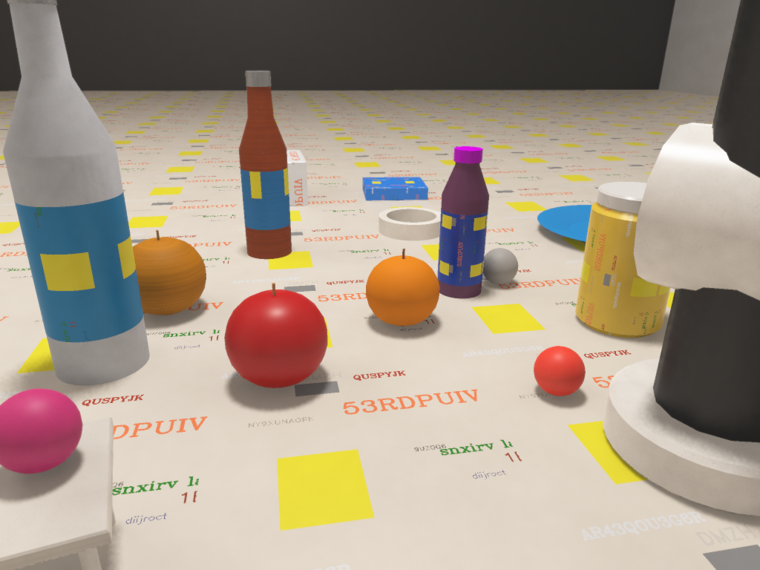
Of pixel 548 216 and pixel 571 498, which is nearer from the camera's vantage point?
pixel 571 498

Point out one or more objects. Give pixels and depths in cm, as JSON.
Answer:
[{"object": "box", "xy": [395, 188], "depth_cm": 104.7}, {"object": "ball", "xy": [559, 370], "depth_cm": 44.4}]

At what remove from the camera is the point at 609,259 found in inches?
21.14

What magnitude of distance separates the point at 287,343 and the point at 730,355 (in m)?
0.293

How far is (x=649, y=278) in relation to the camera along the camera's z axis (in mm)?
372

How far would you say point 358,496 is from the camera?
359 mm

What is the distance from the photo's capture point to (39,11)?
0.390m

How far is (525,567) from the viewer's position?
0.311 meters

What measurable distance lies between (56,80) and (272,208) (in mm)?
342

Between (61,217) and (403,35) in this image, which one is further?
(403,35)

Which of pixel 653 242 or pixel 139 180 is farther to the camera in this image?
pixel 139 180

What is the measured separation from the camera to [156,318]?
59.0cm

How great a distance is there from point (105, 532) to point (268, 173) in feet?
1.734

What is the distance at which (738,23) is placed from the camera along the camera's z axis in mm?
313

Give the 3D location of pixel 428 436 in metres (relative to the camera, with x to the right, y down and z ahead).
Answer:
(0.035, 0.109, 0.414)

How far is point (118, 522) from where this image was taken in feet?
1.104

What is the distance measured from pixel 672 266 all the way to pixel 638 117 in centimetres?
235.4

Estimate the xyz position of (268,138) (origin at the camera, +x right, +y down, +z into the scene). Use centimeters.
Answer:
(-13.7, -18.0, 70.5)
